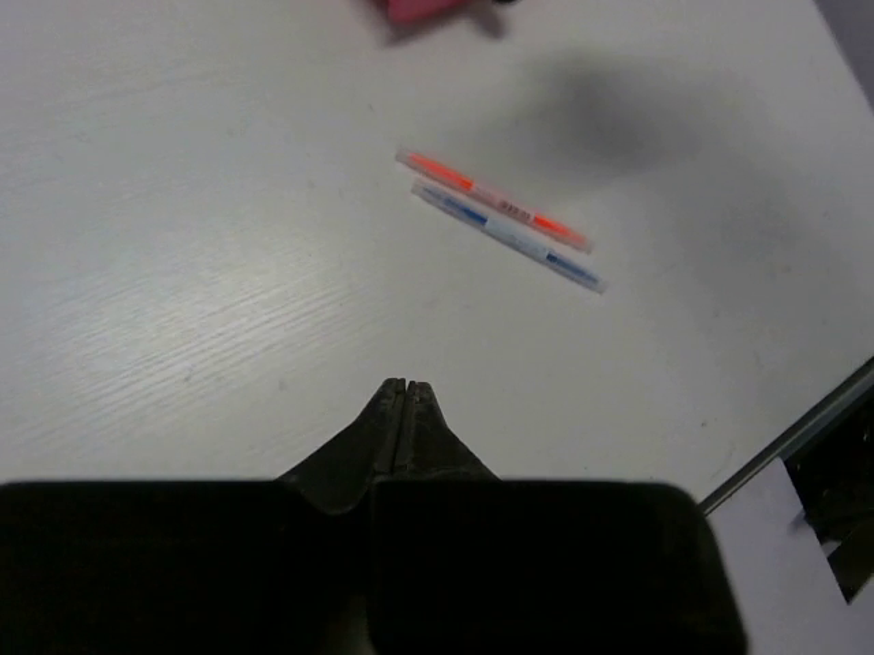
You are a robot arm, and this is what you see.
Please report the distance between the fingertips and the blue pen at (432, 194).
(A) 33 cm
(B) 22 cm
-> (B)
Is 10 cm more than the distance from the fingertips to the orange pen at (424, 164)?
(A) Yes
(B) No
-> (B)
